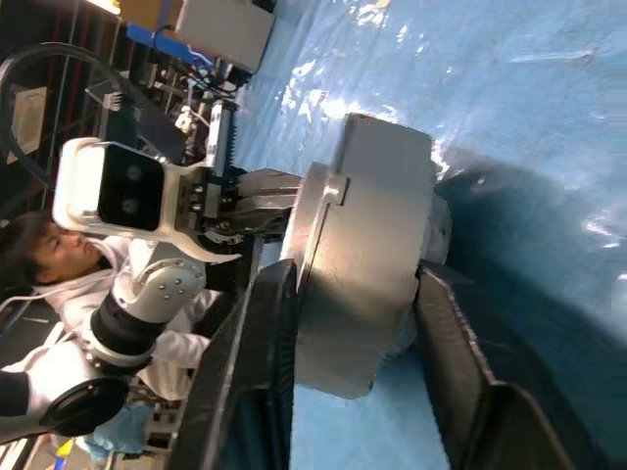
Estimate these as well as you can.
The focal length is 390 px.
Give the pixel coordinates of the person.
(x=59, y=264)
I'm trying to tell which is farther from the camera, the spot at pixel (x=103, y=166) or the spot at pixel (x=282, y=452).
the spot at pixel (x=103, y=166)
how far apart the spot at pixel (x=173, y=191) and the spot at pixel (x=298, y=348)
14.9 cm
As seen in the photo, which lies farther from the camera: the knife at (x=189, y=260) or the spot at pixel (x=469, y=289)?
I can't find the knife in this picture.
